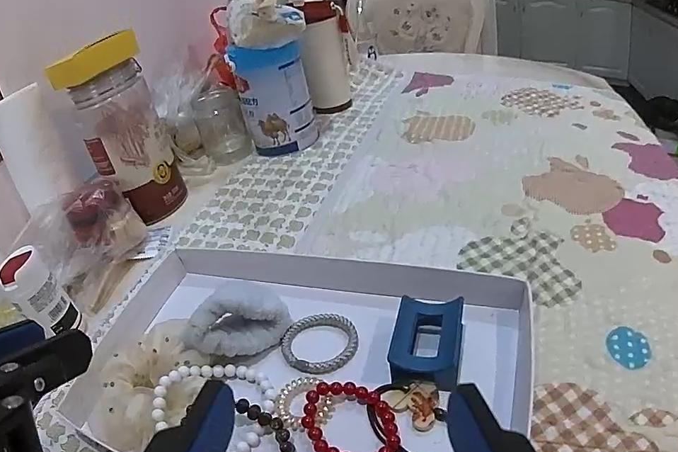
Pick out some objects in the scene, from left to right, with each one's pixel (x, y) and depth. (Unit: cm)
1. plastic jar yellow lid: [78, 68], 38.0 cm
2. gray fluffy scrunchie: [239, 318], 34.0 cm
3. white bead bracelet: [268, 393], 30.5 cm
4. blue milk powder can: [278, 113], 56.8 cm
5. blue plastic holder: [415, 317], 31.3 cm

